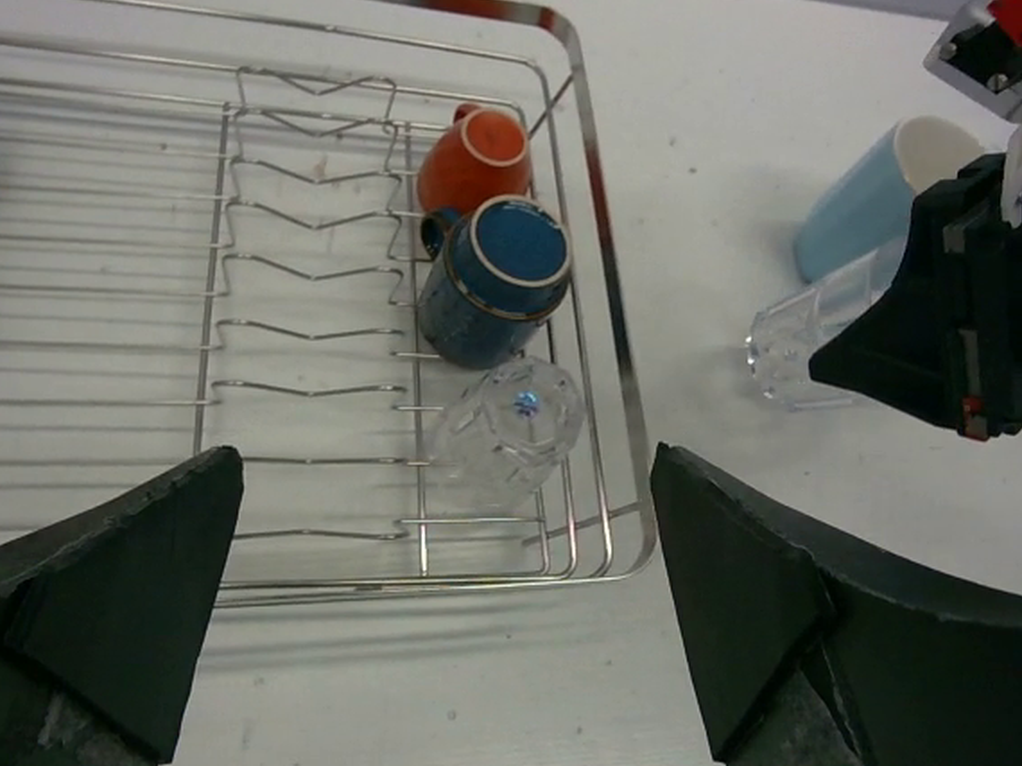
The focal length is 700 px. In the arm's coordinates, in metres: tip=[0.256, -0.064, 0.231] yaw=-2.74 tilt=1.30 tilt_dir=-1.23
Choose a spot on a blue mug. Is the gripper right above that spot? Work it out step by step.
Blue mug: at (497, 282)
Going straight down, the gripper lands at: (362, 624)
Gap right in the picture ≈ 0.042 m
Gap up in the picture ≈ 0.132 m
Picture right, in the arm's axes = (cos(yaw), sin(yaw)) = (cos(-2.74), sin(-2.74)) = (-0.920, -0.391)
Picture up, in the arm's axes = (-sin(yaw), cos(yaw)) = (0.391, -0.920)
Move = gap right × picture right + gap up × picture up = 0.042 × (-0.920, -0.391) + 0.132 × (0.391, -0.920) = (0.013, -0.138) m
New position = tip + move = (0.256, -0.064) + (0.013, -0.138) = (0.269, -0.202) m
Distance to move = √(0.013² + (-0.138)²) = 0.139 m
Lined up (within 0.02 m)? 0.139 ≥ 0.02, so no
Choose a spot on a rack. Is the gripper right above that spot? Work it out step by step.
Rack: at (178, 241)
Going straight down, the gripper lands at: (362, 624)
Gap right in the picture ≈ -0.119 m
Gap up in the picture ≈ 0.203 m
Picture right, in the arm's axes = (cos(yaw), sin(yaw)) = (cos(-2.74), sin(-2.74)) = (-0.920, -0.391)
Picture up, in the arm's axes = (-sin(yaw), cos(yaw)) = (0.391, -0.920)
Move = gap right × picture right + gap up × picture up = -0.119 × (-0.920, -0.391) + 0.203 × (0.391, -0.920) = (0.189, -0.140) m
New position = tip + move = (0.256, -0.064) + (0.189, -0.140) = (0.445, -0.204) m
Distance to move = √(0.189² + (-0.140)²) = 0.235 m
Lined up (within 0.02 m)? 0.235 ≥ 0.02, so no
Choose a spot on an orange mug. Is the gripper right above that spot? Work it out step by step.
Orange mug: at (481, 160)
Going straight down, the gripper lands at: (362, 624)
Gap right in the picture ≈ 0.039 m
Gap up in the picture ≈ 0.222 m
Picture right, in the arm's axes = (cos(yaw), sin(yaw)) = (cos(-2.74), sin(-2.74)) = (-0.920, -0.391)
Picture up, in the arm's axes = (-sin(yaw), cos(yaw)) = (0.391, -0.920)
Move = gap right × picture right + gap up × picture up = 0.039 × (-0.920, -0.391) + 0.222 × (0.391, -0.920) = (0.051, -0.219) m
New position = tip + move = (0.256, -0.064) + (0.051, -0.219) = (0.307, -0.283) m
Distance to move = √(0.051² + (-0.219)²) = 0.225 m
Lined up (within 0.02 m)? 0.225 ≥ 0.02, so no
